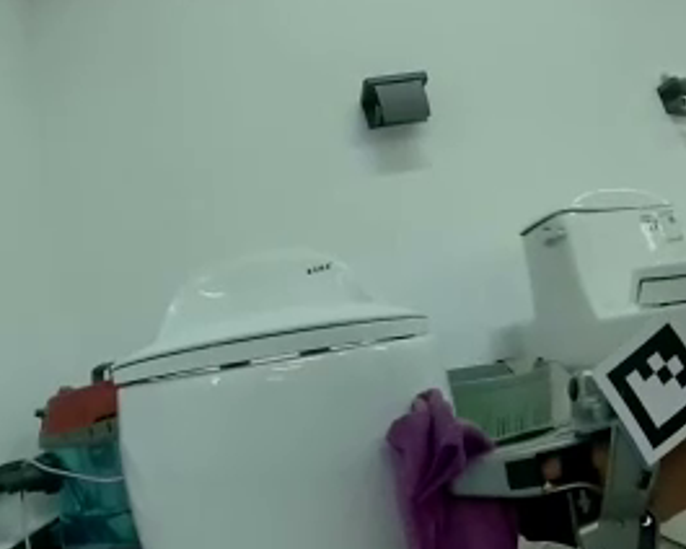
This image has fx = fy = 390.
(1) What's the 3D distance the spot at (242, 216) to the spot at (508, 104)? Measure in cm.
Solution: 90.8
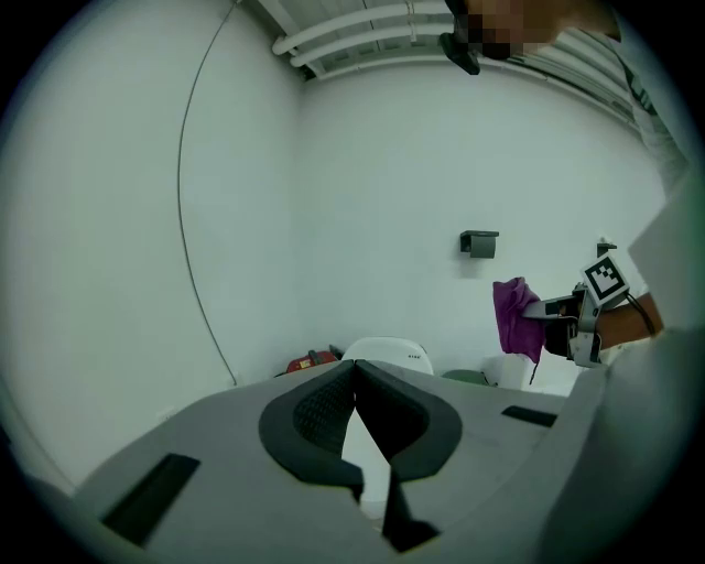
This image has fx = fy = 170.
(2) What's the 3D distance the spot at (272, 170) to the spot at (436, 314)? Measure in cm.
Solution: 132.7
